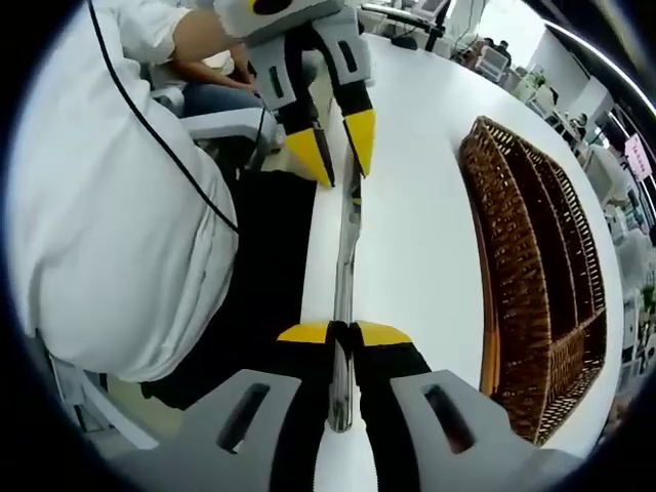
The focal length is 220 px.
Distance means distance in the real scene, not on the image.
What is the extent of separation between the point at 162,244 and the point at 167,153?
0.259 ft

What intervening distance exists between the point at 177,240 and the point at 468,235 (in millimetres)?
256

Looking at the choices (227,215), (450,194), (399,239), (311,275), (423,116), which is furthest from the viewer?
(423,116)

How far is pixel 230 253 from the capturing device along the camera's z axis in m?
0.215

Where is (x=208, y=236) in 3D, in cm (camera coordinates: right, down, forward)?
(-12.9, 0.6, 18.8)

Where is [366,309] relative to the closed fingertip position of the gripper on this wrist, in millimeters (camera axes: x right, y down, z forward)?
(6, -6, 1)

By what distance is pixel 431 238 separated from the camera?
16.2 centimetres

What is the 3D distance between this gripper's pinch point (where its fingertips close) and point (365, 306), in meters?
0.009

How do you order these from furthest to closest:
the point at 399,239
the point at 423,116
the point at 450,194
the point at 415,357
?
1. the point at 423,116
2. the point at 450,194
3. the point at 399,239
4. the point at 415,357

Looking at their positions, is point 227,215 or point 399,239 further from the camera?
point 227,215

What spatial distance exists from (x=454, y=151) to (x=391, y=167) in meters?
0.108

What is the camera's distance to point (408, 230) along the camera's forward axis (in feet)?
0.528

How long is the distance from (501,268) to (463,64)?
4001 millimetres

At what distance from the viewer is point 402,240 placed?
156 mm

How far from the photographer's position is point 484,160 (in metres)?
0.178

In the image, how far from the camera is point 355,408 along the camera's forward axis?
9.5 cm

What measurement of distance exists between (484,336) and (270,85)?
251 millimetres

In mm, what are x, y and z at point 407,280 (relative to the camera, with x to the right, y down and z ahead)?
(47, 34, 143)

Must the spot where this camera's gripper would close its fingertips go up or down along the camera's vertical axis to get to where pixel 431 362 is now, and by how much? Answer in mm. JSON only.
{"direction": "down", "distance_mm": 34}

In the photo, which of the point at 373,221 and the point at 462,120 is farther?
the point at 462,120

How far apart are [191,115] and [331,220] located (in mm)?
655

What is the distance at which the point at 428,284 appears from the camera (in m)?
0.144

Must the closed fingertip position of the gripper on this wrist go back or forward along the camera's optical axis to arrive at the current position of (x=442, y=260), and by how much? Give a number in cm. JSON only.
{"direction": "forward", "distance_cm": 2.7}

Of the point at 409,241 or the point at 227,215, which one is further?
the point at 227,215

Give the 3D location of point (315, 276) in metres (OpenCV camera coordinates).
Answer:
(-0.015, 0.028, 0.132)

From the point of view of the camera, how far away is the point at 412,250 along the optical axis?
0.154 meters

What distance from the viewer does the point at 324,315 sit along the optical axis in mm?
122
